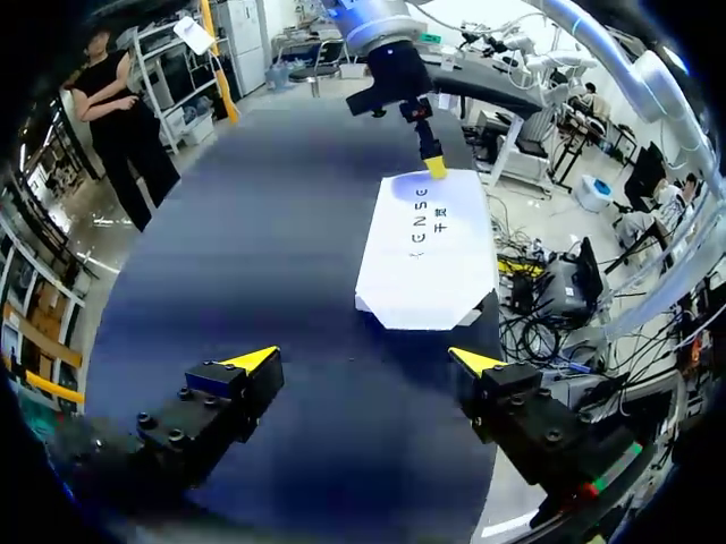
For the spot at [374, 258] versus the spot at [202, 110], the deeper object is the spot at [202, 110].
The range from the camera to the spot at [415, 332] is 10.5 inches.
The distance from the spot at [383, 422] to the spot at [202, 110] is 142.2 inches.
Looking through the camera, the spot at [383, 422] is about 8.4 inches away.
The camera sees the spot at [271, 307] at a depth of 11.0 inches.
